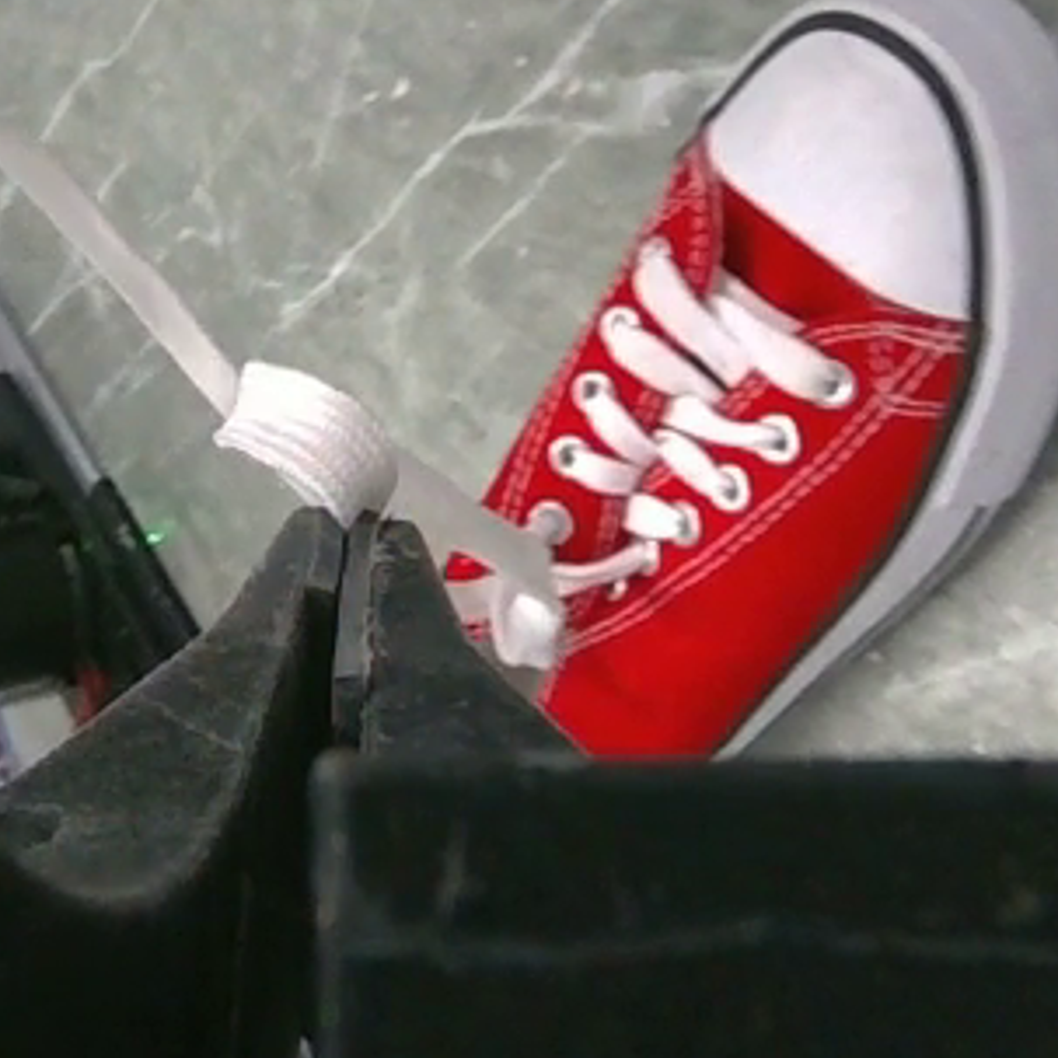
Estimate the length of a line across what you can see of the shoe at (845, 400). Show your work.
Physical size ≈ 8.9 cm
Endpoints: (619, 269), (1008, 496)
Apparent size = √((1008 - 619)² + (496 - 269)²) = 450 px
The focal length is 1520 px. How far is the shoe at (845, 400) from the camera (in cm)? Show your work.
Depth = focal length · physical size / apparent size = 1520 · 8.9 / 450 = 30.1 cm
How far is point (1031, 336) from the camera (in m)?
0.273
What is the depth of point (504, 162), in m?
0.408
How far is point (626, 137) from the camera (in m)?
0.375
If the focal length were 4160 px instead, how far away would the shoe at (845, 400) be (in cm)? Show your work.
Depth = focal length · physical size / apparent size = 4160 · 8.9 / 450 = 82.3 cm
